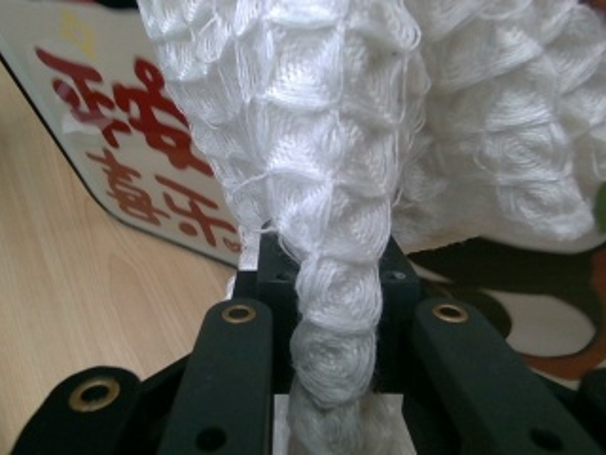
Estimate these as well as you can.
[request] Identify whichever of point (x=379, y=402) and point (x=175, y=330) lies farther from the camera. Answer in JSON.
[reply] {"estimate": "point (x=175, y=330)"}
[request] Identify whichever of point (x=588, y=289) and point (x=237, y=308) lies farther from the camera. Answer in JSON.
[reply] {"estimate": "point (x=588, y=289)"}
[request] Identify whichever of point (x=540, y=294) and point (x=313, y=143) lies farther from the camera. Answer in JSON.
[reply] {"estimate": "point (x=540, y=294)"}
[request] How far off is point (x=271, y=29) from whoever took this picture? [millimetres] Answer in JSON.
[reply] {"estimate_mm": 67}
[request] how far apart point (x=588, y=289) and point (x=271, y=29)
[millimetres] Answer in JSON.
[reply] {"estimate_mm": 134}
[request] Roughly how far is point (x=237, y=308) from point (x=175, y=330) in the actual scene? [millimetres] Answer in JSON.
[reply] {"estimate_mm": 188}
